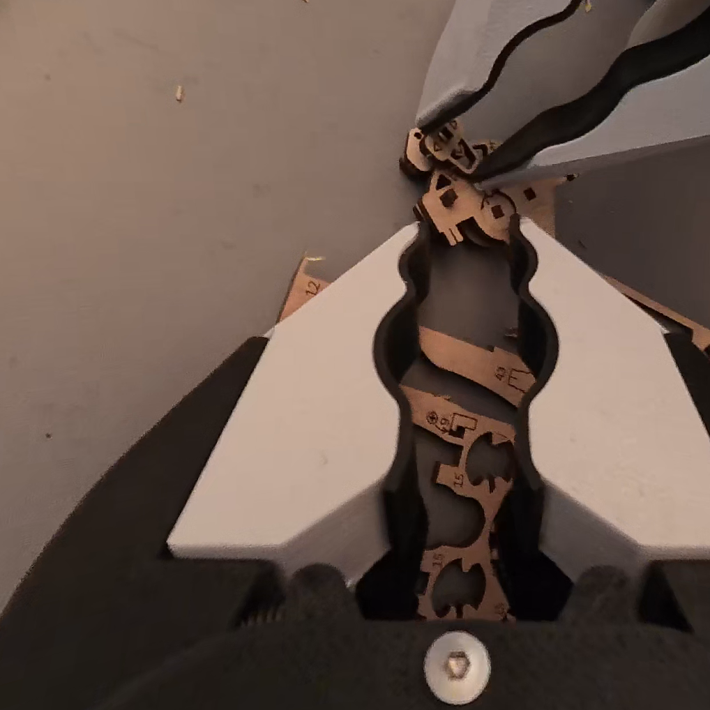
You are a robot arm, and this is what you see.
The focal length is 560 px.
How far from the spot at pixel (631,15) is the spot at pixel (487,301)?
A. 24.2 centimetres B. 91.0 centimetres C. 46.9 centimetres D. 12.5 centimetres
D
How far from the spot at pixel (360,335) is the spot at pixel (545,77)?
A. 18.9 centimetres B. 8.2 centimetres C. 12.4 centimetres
C
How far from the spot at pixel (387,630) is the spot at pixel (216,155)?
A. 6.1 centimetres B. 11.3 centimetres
B
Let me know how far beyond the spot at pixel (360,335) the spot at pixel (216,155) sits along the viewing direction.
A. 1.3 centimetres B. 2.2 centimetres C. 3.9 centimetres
C
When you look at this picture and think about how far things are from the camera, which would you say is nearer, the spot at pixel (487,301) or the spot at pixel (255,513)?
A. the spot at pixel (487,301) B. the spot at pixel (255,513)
B
